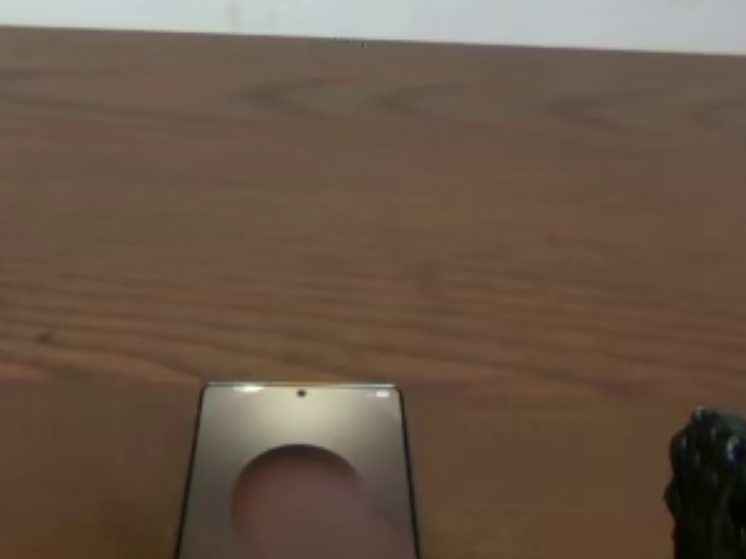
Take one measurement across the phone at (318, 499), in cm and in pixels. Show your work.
Real size ≈ 7.7 cm
Edges: (185, 499), (412, 499)
Apparent size = 412 - 185 = 227 px
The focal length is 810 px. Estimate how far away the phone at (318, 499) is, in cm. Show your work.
Depth = focal length · real size / apparent size = 810 · 7.7 / 227 = 27.5 cm
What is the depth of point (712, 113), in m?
0.532
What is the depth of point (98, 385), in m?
0.319
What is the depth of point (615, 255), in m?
0.398
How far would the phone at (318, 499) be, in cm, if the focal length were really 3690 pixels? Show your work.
Depth = focal length · real size / apparent size = 3690 · 7.7 / 227 = 125.2 cm
